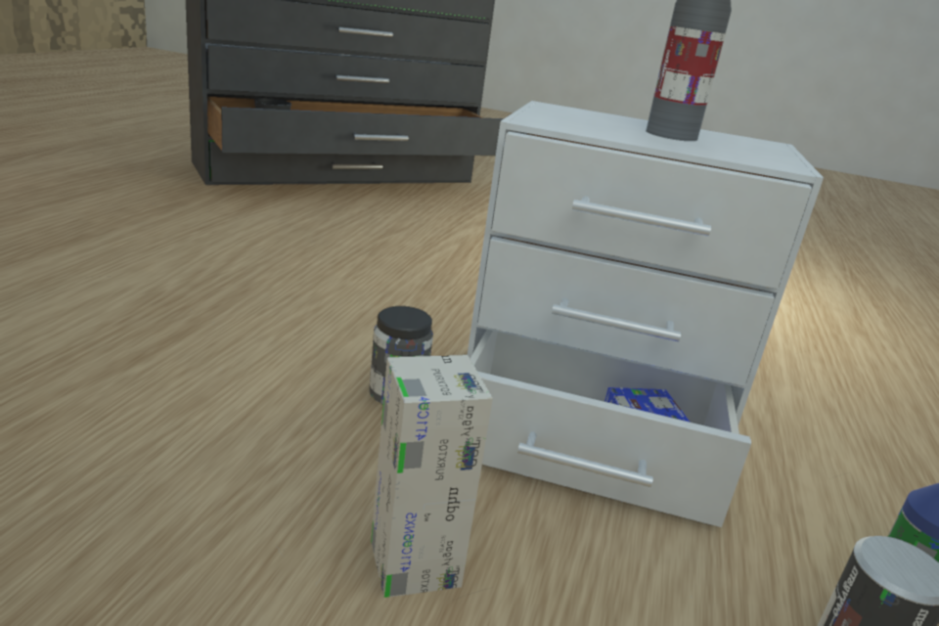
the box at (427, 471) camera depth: 57 centimeters
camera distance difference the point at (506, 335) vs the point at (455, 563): 32 centimeters
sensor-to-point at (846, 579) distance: 59 centimeters
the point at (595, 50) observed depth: 296 centimeters
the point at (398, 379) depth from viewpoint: 56 centimeters
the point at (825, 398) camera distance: 106 centimeters
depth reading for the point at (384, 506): 61 centimeters
